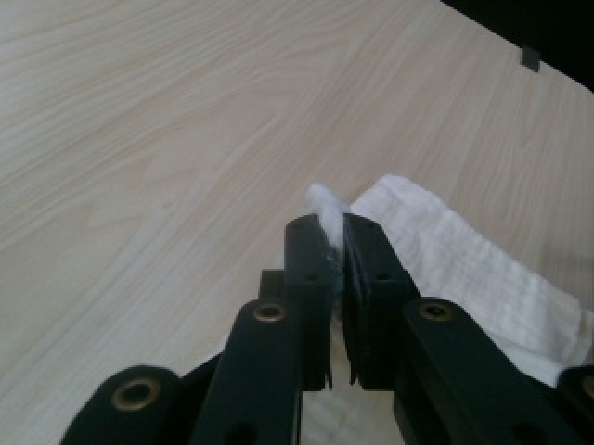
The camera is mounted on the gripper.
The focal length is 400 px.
- camera depth of the towel near (x=474, y=269): 23cm
- the spot at pixel (x=80, y=128) depth: 21cm
- spatial distance the towel near (x=474, y=269) to the spot at pixel (x=80, y=128): 23cm
- estimated depth of the spot at pixel (x=273, y=41): 30cm
- the spot at pixel (x=251, y=102) depth: 26cm
